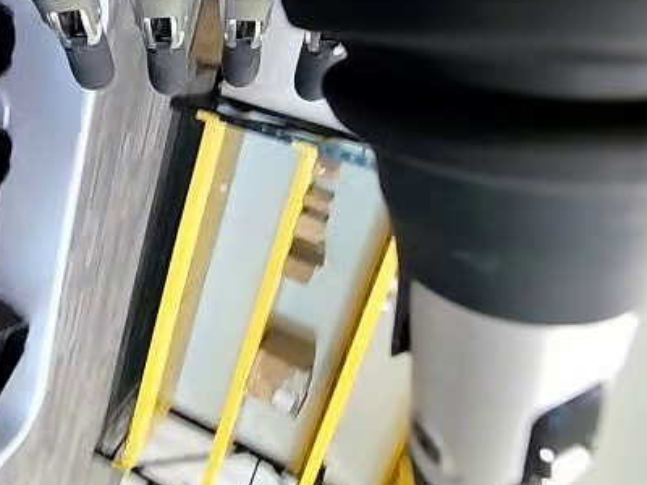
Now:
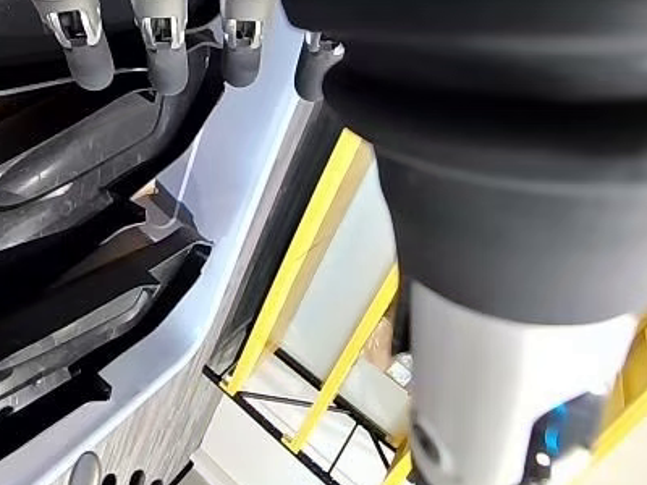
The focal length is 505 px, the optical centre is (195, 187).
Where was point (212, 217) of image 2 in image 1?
[22, 294]
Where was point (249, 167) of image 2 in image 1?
[50, 233]
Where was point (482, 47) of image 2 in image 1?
on the gripper
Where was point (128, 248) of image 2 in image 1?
out of view
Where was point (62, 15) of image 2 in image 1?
on the gripper
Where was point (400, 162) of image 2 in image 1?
on the gripper
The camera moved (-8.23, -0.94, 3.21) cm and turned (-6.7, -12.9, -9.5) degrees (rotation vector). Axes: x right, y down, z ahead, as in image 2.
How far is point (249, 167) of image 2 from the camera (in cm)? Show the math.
Same point in image 1: (50, 233)
Lens distortion: small
With the camera's turn undone = (50, 233) rotated by (6.7, 12.9, 9.5) degrees = (167, 159)
Parallax in x = 167 - 249 = -82 px
Pixels from centre = 167 - 195 = -28 px
Depth = (focal length * move right - pixels from centre * move ahead) / parallax = (505 * (-8.23) - (-28) * 3.21) / (-82) = (-4156.15 - (-89.88)) / (-82) = -4066.27 / (-82) = 49.6 cm
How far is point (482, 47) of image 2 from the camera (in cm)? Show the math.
Same point in image 1: it moves with the camera, so can't triangulate
Depth ~ 4.9 cm
